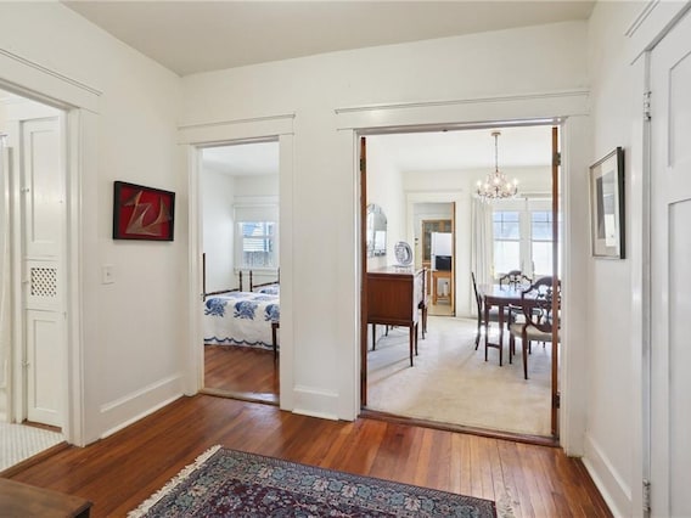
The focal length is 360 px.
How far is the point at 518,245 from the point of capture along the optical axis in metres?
6.53

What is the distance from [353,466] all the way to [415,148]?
434 centimetres

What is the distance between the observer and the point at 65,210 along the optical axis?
227 cm

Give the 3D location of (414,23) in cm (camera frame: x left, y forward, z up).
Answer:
(-44, 232, 150)

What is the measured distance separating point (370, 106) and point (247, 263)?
16.7 ft

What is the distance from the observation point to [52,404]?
249 centimetres

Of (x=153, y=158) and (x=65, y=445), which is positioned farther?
(x=153, y=158)

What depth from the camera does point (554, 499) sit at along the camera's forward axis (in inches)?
72.6

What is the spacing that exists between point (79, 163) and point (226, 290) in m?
4.87

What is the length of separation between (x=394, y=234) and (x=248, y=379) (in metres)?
3.66

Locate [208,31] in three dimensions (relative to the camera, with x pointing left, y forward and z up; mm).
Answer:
(914, 2405, 1521)

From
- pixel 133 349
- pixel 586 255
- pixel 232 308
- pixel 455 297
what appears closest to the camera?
pixel 586 255

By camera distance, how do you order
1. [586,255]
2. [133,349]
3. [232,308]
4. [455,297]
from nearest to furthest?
1. [586,255]
2. [133,349]
3. [232,308]
4. [455,297]

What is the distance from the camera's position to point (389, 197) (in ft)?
18.9

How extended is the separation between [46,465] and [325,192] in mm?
2395

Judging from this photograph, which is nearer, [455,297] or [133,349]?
[133,349]

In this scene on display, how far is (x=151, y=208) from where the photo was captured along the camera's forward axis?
9.04ft

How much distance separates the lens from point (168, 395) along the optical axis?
9.65 ft

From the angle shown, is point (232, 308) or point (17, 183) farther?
point (232, 308)

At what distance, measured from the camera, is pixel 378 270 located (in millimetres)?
4362

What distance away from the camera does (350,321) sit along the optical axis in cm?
265

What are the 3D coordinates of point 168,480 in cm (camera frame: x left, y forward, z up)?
(96, 195, -120)

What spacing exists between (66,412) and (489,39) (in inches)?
144
